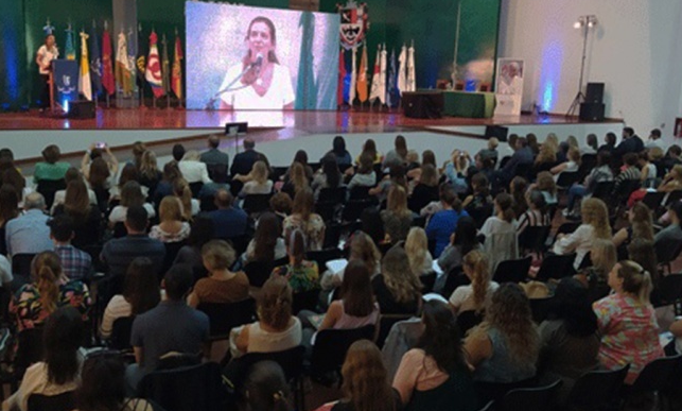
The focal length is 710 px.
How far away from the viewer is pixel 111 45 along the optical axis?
16.1m

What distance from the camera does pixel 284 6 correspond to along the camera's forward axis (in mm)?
18781

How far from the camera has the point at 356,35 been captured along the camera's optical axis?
19155 mm

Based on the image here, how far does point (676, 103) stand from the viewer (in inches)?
684

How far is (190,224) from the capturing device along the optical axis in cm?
597

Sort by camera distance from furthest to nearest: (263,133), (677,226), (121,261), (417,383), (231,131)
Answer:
(263,133) > (231,131) > (677,226) > (121,261) > (417,383)

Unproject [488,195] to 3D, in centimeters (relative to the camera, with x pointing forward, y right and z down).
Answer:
(768, 160, -10)

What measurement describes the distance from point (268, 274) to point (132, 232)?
101 centimetres

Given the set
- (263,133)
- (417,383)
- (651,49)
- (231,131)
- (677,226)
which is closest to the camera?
(417,383)

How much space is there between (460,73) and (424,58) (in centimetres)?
110

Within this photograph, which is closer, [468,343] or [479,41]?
[468,343]

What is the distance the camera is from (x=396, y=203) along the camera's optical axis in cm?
611

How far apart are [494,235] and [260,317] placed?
2.82 m

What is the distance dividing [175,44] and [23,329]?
14228 mm

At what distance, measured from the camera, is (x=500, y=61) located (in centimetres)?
1854

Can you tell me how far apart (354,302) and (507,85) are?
618 inches

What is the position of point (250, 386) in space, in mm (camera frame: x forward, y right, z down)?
(2415, -310, 619)

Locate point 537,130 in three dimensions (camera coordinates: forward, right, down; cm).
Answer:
(1563, 432, -165)

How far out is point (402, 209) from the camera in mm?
6106

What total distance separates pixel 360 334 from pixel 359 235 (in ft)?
2.71

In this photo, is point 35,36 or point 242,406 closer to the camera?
point 242,406

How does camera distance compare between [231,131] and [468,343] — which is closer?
[468,343]

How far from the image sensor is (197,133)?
1266 cm
